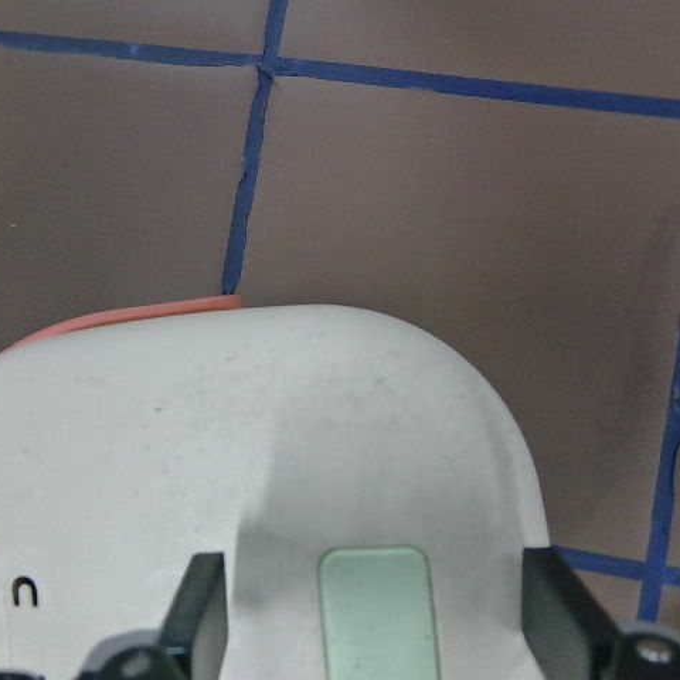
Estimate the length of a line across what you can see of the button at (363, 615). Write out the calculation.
Real span ≈ 2.8 cm
Edge pixels: (322, 618), (432, 611)
Span in the image = √((432 − 322)² + (618 − 611)²) = 110 px
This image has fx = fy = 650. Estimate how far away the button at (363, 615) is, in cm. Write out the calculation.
Depth = focal length × real span ÷ span in the image = 650 × 2.8 ÷ 110 = 16.5 cm
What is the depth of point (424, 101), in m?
0.35
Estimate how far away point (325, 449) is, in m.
0.17
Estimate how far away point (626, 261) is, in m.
0.34
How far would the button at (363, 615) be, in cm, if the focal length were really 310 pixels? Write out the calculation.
Depth = focal length × real span ÷ span in the image = 310 × 2.8 ÷ 110 = 7.9 cm
